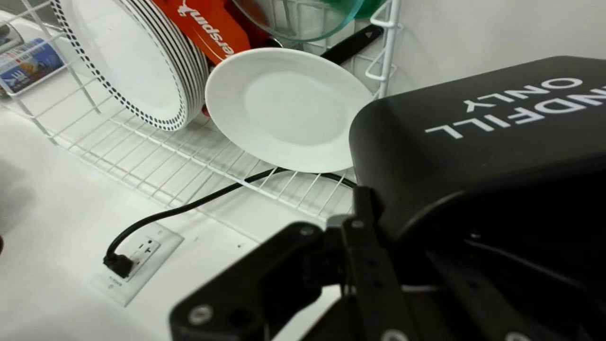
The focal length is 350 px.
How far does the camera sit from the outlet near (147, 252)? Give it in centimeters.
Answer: approximately 50.8 cm
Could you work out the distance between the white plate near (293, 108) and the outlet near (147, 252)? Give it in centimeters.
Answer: approximately 30.2 cm
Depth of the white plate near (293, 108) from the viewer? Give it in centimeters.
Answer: approximately 43.5 cm
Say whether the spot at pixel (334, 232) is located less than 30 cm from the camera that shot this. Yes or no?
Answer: yes
